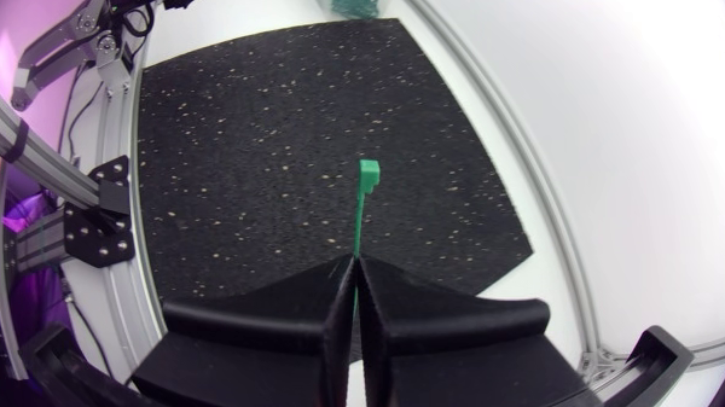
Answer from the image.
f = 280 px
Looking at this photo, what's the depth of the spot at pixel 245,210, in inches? The spot at pixel 245,210 sits about 13.8 in away.
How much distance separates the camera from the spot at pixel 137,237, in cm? Somewhere near 27.9 cm.
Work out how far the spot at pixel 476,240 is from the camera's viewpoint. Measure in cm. Around 41.5 cm.
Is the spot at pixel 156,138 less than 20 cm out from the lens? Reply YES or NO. NO.
